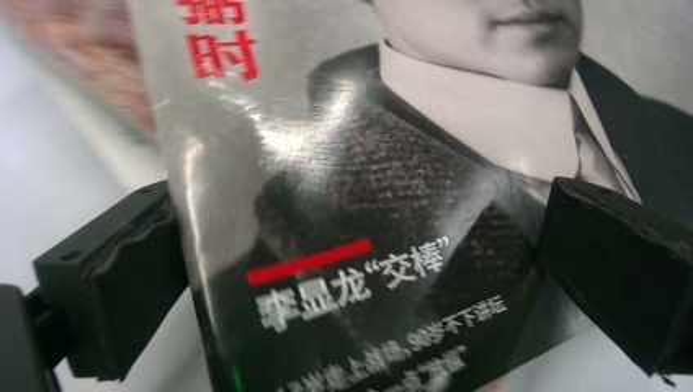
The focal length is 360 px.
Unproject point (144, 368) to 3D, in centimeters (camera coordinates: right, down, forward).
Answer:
(-5.8, 4.9, 10.1)

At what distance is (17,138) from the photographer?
0.118m

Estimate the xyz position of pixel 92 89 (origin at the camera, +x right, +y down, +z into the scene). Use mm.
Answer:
(-70, -29, 96)

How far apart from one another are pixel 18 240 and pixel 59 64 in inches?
2.18

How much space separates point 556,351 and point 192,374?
0.383 feet

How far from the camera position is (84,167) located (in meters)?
0.118

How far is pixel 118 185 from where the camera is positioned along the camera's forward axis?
0.385 ft

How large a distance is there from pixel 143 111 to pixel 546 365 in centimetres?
14.6

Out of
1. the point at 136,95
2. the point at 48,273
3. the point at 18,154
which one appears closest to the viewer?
the point at 48,273

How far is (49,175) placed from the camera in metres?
0.116

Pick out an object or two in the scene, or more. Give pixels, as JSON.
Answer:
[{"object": "magazine cover", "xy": [393, 203]}]

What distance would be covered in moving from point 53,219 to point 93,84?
0.048m

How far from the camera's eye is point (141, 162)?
10.3 centimetres

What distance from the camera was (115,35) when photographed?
0.101 meters

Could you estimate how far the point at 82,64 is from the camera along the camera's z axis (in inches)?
3.80

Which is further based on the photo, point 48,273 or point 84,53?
point 84,53

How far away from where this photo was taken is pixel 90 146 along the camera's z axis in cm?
12.1

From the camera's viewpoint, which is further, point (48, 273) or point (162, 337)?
point (162, 337)
